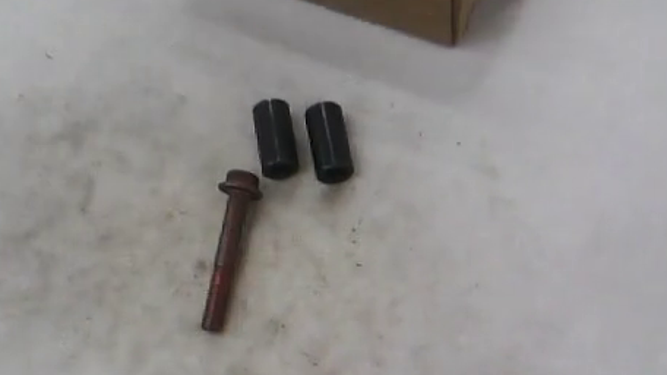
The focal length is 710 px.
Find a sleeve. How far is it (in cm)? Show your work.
Pixel: (277, 139)
Edge pixels: (269, 100), (282, 178)
Apparent span = √((282 − 269)² + (178 − 100)²) = 79 px
Actual span ≈ 3.6 cm
Distance from the camera = focal length × actual span / apparent span = 710 × 3.6 / 79 = 32.4 cm
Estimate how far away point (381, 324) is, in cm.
31.2
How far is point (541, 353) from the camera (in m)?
0.298
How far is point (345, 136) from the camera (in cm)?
32.9
